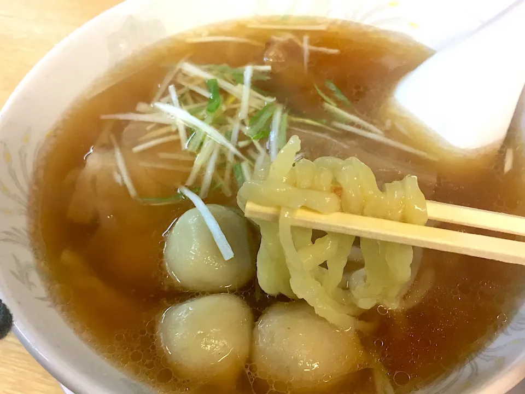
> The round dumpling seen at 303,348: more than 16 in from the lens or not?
no
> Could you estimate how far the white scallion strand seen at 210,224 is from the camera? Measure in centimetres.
around 22.4 cm
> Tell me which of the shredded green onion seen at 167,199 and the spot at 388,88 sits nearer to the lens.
the shredded green onion seen at 167,199
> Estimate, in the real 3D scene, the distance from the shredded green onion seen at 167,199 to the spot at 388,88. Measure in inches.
around 4.5 in
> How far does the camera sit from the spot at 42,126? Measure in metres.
around 0.250 m
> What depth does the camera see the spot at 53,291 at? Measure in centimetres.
around 21.8 cm
